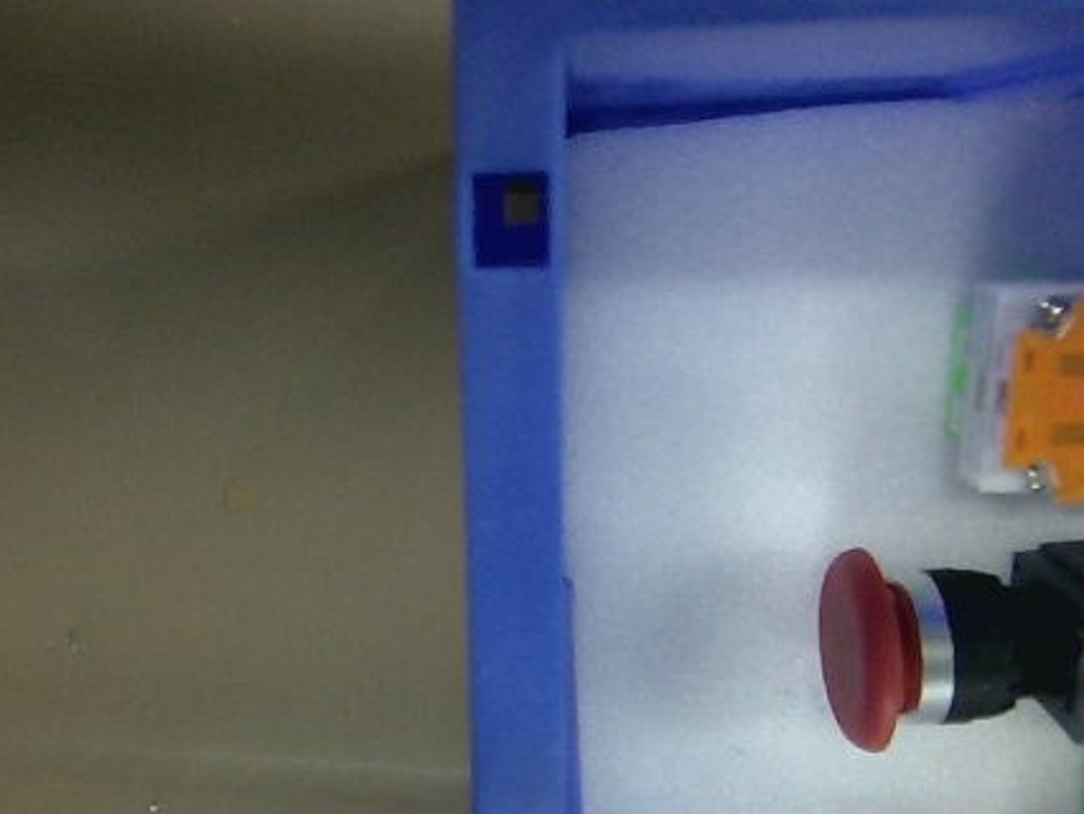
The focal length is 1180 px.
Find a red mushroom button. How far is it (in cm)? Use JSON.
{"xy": [871, 649], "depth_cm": 21.8}
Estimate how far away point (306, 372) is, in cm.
27.5
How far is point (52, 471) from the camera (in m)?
0.29
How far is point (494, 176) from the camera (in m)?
0.13
